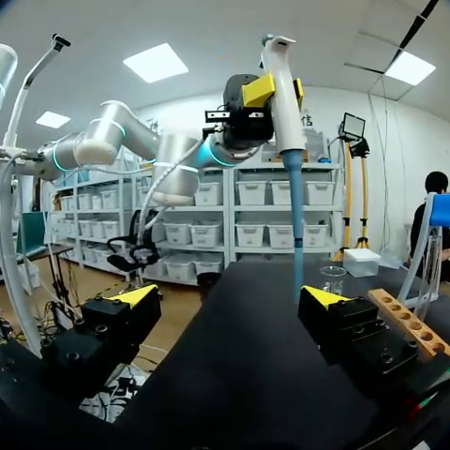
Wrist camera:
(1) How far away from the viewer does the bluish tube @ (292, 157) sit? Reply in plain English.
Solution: From the viewpoint of this photo, the bluish tube @ (292, 157) is 159 millimetres away.
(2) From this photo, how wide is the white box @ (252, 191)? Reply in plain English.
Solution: The estimated width of the white box @ (252, 191) is 248 millimetres.
